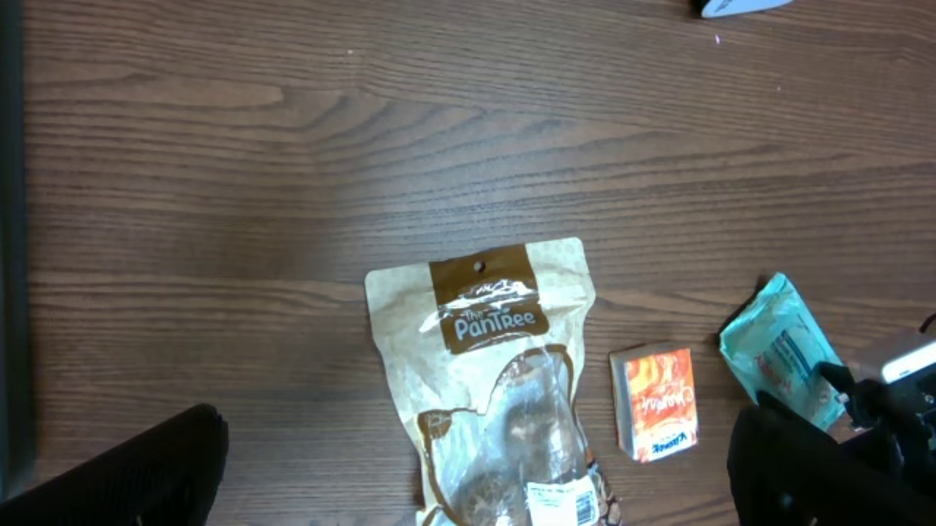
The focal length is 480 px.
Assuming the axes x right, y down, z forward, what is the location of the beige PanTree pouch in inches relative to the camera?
(0.1, 1.3, 12.1)
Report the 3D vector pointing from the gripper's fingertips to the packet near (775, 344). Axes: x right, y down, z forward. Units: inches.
(9.0, 1.0, 10.1)
